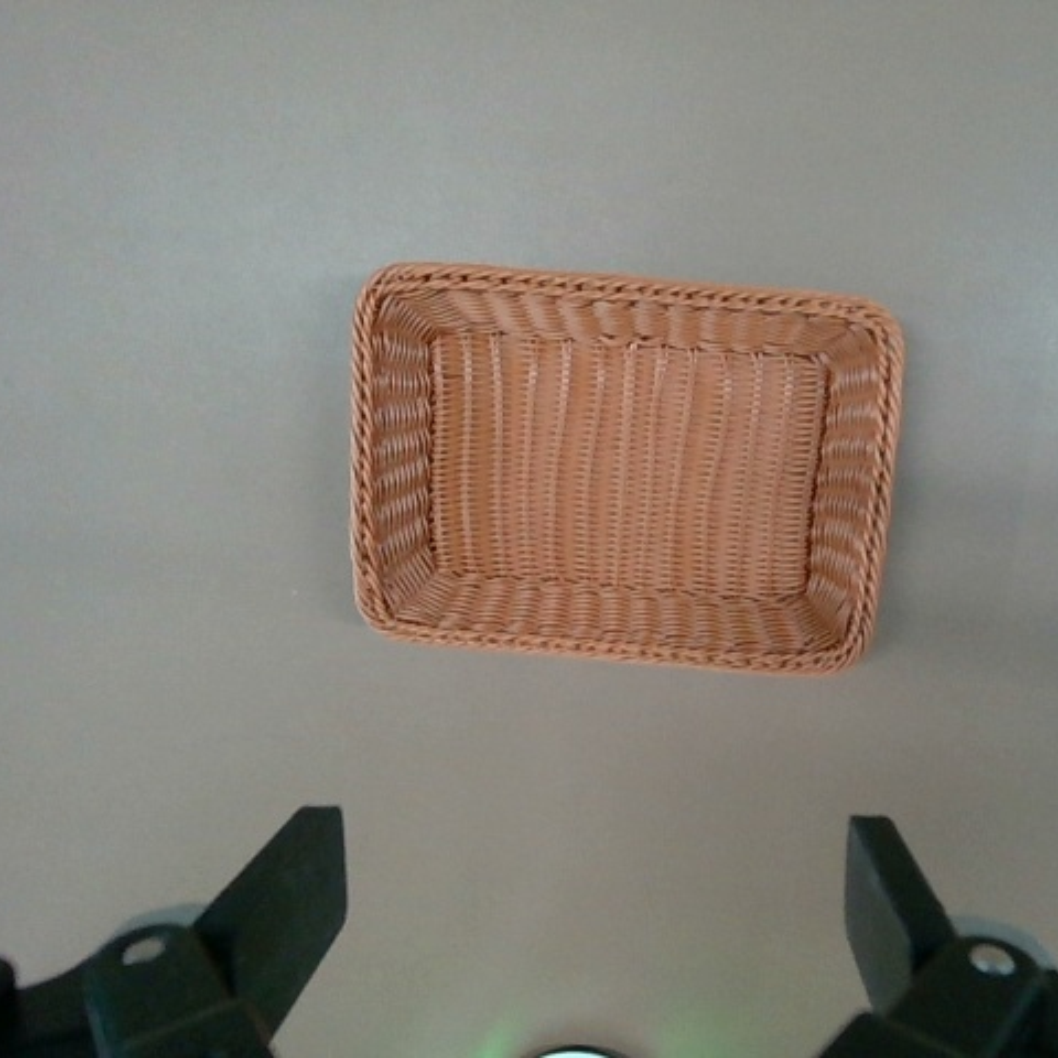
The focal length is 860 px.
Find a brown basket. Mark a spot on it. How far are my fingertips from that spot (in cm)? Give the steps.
Where the fingertips would meet: pixel (596, 861), depth ≈ 16.4 cm
Brown basket: pixel (622, 468), depth ≈ 60.3 cm
Ahead = object depth - fingertip depth = 60.3 - 16.4 = 43.9 cm
Right of the fingertips ≈ -0.9 cm
Down from the fingertips ≈ -11.2 cm
Distance = √(ahead² + right² + down²) = √(43.9² + (-0.9)² + (-11.2)²) = 45.3 cm
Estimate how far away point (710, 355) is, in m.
0.585
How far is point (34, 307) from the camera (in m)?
0.593
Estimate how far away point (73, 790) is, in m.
0.664
